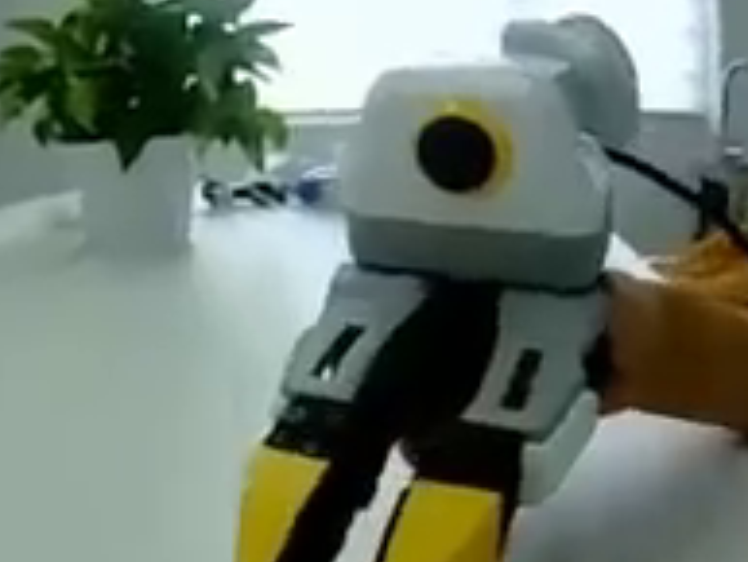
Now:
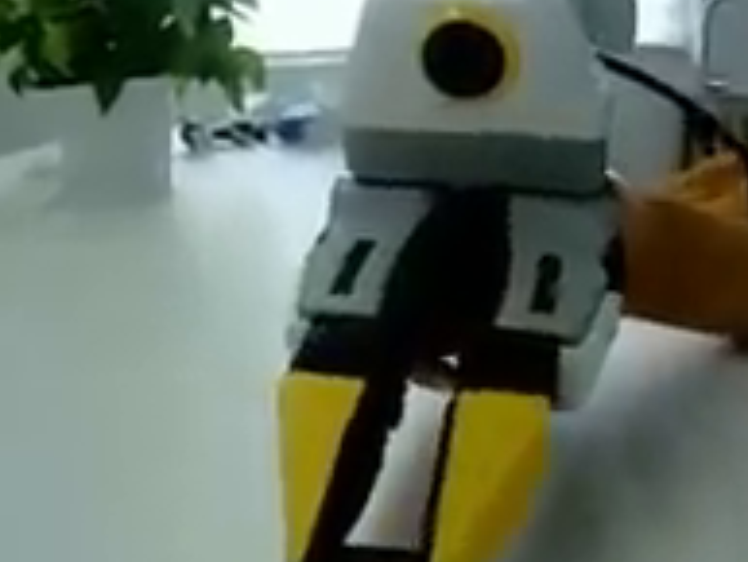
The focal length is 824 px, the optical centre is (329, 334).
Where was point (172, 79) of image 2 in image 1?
[193, 139]
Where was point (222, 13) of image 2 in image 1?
[246, 75]
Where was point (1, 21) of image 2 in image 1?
[27, 71]
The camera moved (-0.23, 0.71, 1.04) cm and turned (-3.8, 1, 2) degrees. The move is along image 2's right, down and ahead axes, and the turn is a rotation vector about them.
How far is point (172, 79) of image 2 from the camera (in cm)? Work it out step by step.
Match in image 1: (193, 139)
Lens distortion: too large to triangulate
Estimated depth: about 87.8 cm
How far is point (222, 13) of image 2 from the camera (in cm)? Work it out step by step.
Match in image 1: (246, 75)
Lens distortion: too large to triangulate
Estimated depth: about 90.8 cm
